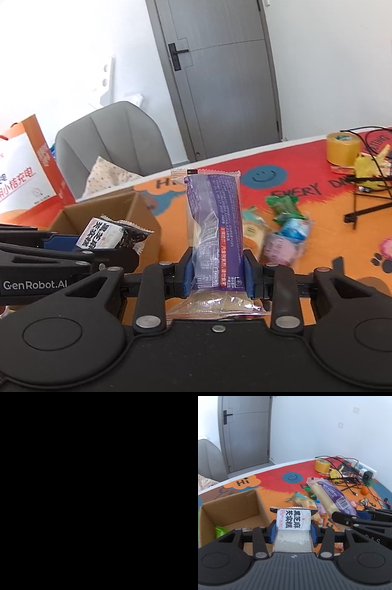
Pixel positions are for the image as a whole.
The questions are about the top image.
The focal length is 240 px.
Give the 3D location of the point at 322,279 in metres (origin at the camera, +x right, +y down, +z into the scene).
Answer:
(0.047, 0.032, 0.076)

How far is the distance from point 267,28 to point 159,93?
104.6cm

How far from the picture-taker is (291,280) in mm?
80

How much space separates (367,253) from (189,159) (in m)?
1.95

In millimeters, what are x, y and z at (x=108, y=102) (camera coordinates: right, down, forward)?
(-708, -731, 1691)

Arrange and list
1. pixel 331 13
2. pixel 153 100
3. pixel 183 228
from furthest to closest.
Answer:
pixel 153 100
pixel 331 13
pixel 183 228

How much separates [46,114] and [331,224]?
2.28 metres

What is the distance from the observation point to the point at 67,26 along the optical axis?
137.1cm

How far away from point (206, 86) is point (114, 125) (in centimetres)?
109.0

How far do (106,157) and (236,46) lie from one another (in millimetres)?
1383

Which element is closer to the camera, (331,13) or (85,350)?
(85,350)

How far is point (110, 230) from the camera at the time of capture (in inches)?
6.96

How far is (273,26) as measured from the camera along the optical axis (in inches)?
54.09

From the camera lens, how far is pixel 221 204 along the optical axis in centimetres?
13.7

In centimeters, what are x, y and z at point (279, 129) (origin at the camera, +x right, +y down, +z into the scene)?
(75.6, -61.0, 200.7)

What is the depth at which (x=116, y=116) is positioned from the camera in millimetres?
966

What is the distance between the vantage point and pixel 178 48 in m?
1.60

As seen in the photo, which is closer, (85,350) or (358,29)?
(85,350)

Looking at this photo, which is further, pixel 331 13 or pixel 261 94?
pixel 261 94

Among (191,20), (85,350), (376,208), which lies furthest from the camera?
(191,20)

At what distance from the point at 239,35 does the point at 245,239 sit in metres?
1.85

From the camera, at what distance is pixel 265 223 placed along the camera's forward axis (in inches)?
13.14

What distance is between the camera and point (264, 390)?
0.110ft
